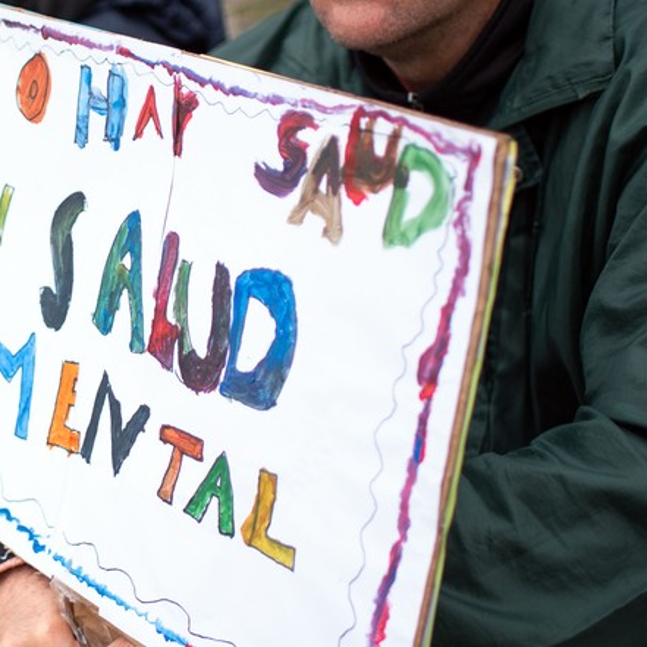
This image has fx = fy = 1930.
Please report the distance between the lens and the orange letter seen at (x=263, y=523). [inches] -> Approximately 57.2 inches.
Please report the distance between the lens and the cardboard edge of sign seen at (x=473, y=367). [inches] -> Approximately 51.7 inches.
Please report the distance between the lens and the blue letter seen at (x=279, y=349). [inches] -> Approximately 56.6 inches.
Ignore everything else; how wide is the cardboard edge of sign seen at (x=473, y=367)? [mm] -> Approximately 9 millimetres.
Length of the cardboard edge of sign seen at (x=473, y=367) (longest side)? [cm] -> Approximately 34.7 centimetres.
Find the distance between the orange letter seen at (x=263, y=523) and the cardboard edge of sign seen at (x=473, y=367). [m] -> Approximately 0.238 metres.
